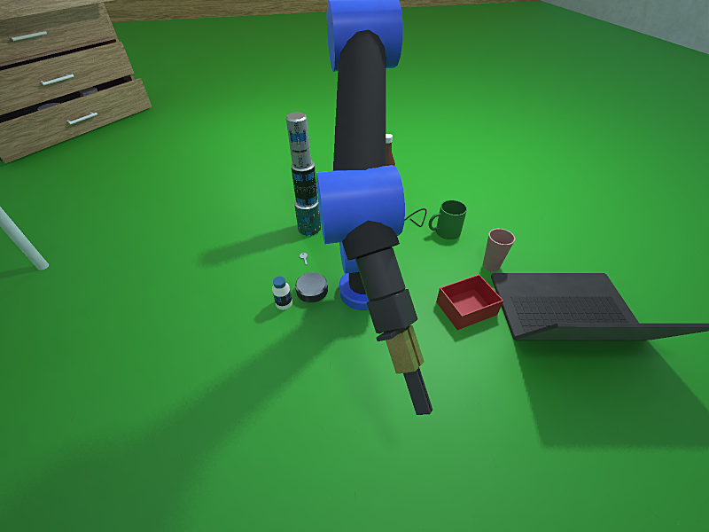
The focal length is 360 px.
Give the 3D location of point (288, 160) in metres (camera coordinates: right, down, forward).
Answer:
(-0.271, -0.430, 1.488)

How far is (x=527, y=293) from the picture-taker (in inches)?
37.89

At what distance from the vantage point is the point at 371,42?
54.6cm

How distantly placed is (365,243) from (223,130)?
1493 millimetres

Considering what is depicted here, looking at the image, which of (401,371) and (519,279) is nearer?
(401,371)

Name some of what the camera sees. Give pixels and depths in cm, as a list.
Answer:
- bottle [282,293]: 89.9 cm
- can [305,184]: 102.4 cm
- laptop [574,305]: 93.1 cm

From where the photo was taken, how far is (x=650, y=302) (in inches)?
37.50

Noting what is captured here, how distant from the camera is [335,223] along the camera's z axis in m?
0.466

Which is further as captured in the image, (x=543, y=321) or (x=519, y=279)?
(x=519, y=279)

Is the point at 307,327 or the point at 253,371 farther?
the point at 307,327

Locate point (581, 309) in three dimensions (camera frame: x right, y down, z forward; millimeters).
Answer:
(576, 111, 921)

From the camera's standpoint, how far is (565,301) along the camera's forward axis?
94.1 centimetres

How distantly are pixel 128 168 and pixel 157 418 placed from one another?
1.120m

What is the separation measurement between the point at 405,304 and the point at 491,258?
60.5 centimetres

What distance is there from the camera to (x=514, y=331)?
87.7 centimetres

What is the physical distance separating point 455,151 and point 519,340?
3.108 feet

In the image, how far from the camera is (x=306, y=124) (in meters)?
0.923

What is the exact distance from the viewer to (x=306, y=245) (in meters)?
1.120
